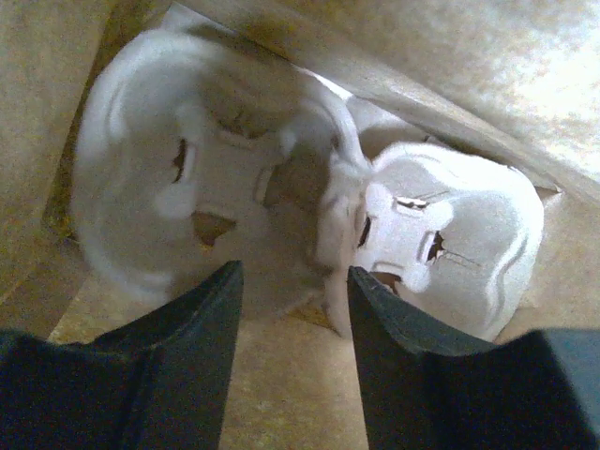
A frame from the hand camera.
larger camera distance the spot at x=254, y=127 or the spot at x=208, y=292: The spot at x=254, y=127.
lens-to-spot at x=406, y=401 distance: 2.7 inches.
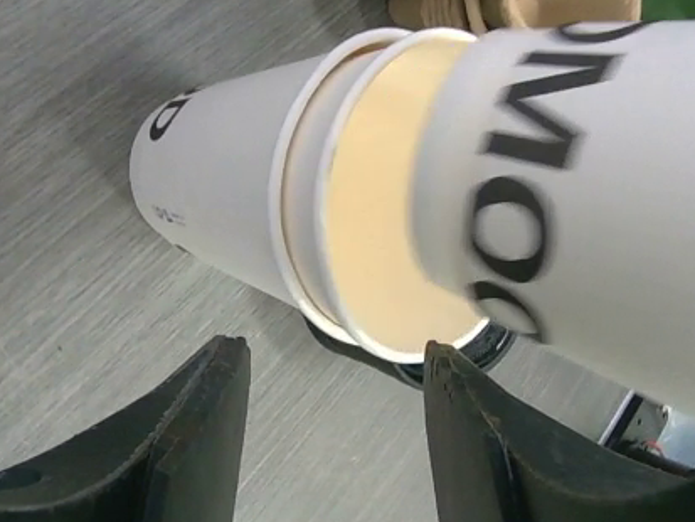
larger camera distance the spot at x=140, y=438 or the spot at x=266, y=430: The spot at x=266, y=430.
lens-to-spot at x=673, y=202 distance: 3.7 inches.
